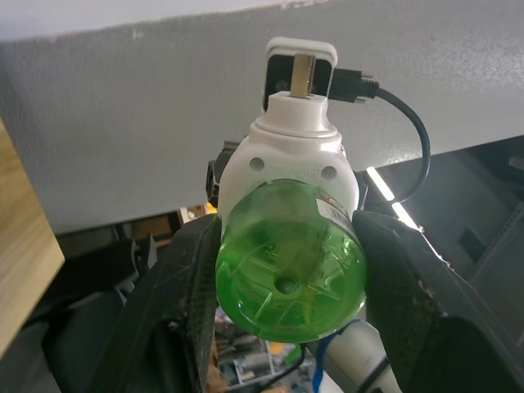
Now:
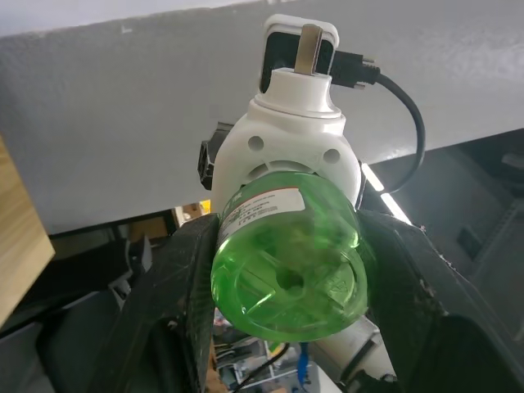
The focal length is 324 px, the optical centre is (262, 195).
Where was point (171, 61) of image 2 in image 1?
[182, 66]
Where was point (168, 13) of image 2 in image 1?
[180, 18]
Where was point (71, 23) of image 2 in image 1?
[83, 27]
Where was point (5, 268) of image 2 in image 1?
[17, 277]
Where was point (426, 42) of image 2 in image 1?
[438, 49]
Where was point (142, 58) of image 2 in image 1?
[153, 63]
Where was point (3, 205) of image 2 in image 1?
[15, 213]
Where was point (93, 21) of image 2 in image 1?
[105, 26]
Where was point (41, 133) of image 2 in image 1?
[50, 136]
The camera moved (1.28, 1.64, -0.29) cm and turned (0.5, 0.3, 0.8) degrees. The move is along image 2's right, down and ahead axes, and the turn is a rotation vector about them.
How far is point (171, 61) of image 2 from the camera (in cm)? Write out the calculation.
In image 1: (182, 66)
Lens distortion: small
With the camera's turn undone = (182, 66) rotated by (-0.5, -0.3, -0.8) degrees = (179, 70)
Parallax in y = 70 - 61 = 9 px, too small to triangulate
Estimated depth ~ 53.7 cm
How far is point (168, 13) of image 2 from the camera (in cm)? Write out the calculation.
In image 1: (180, 18)
Lens distortion: small
With the camera's turn undone = (180, 18) rotated by (-0.5, -0.3, -0.8) degrees = (176, 23)
Parallax in y = 23 - 13 = 10 px
Pixels from centre = 23 - 195 = -172 px
Depth = (focal length * move down - pixels from centre * move ahead) / parallax = (324 * 1.64 - (-172) * (-0.29)) / 10 = (531.36 - 49.88) / 10 = 481.48 / 10 = 48.1 cm
